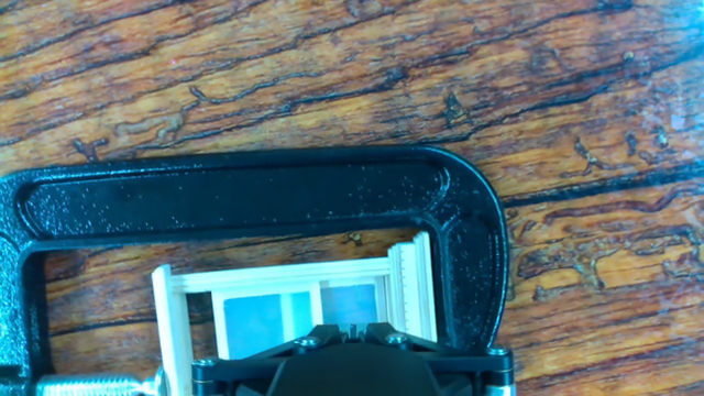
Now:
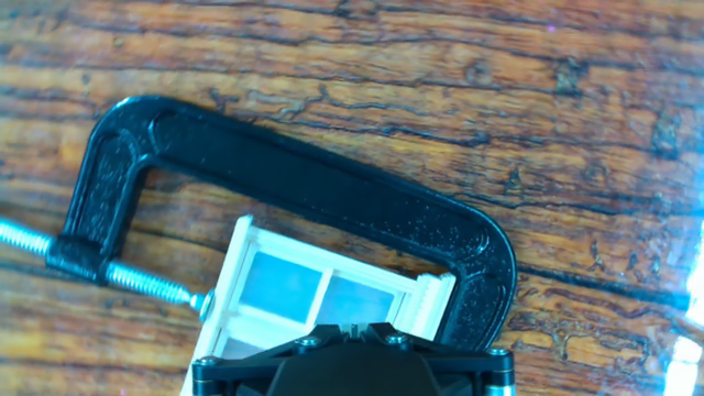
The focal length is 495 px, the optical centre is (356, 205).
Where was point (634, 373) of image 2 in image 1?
[692, 272]
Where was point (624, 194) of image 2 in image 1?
[588, 70]
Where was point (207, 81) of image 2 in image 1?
[67, 135]
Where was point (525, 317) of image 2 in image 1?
[533, 258]
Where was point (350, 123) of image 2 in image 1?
[242, 117]
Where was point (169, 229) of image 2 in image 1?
[92, 318]
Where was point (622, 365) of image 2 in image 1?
[673, 269]
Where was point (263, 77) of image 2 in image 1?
[124, 105]
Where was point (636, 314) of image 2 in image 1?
[663, 202]
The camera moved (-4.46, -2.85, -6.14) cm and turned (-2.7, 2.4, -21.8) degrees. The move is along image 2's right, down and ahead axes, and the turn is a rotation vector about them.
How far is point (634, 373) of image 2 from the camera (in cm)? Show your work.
Same point in image 1: (692, 272)
Lens distortion: small
Without the rotation = (692, 272) rotated by (2.7, -2.4, 21.8) degrees = (617, 359)
Parallax in x = 617 - 634 = -17 px
Pixels from centre = 617 - 356 = 261 px
Depth = (focal length * move right - pixels from centre * move ahead) / parallax = (495 * (-4.46) - 261 * (-6.14)) / (-17) = (-2207.7 - (-1602.54)) / (-17) = -605.16 / (-17) = 35.6 cm
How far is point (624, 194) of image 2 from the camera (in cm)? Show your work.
Same point in image 1: (588, 70)
Lens distortion: small
Without the rotation = (588, 70) rotated by (2.7, -2.4, 21.8) degrees = (603, 140)
Parallax in y = 140 - 194 = -54 px
Pixels from centre = 140 - 205 = -65 px
Depth = (focal length * move down - pixels from centre * move ahead) / parallax = (495 * (-2.85) - (-65) * (-6.14)) / (-54) = (-1410.75 - 399.1) / (-54) = -1809.85 / (-54) = 33.5 cm
